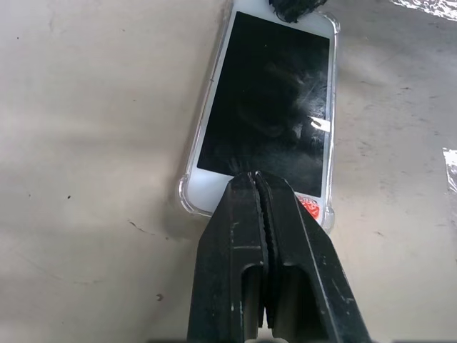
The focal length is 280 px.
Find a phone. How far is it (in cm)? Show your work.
Pixel: (267, 118)
Opposite edges: (205, 104), (333, 117)
Size in the image = √((333 − 205)² + (117 − 104)²) = 129 px
Real size ≈ 5.5 cm
Depth = focal length × real size / size in the image = 280 × 5.5 / 129 = 11.9 cm
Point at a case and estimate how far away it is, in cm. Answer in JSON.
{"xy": [329, 214], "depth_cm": 11.0}
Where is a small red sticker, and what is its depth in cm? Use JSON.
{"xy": [313, 204], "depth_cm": 10.4}
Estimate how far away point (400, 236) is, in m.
0.116
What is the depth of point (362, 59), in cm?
14.8
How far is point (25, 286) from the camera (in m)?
0.091
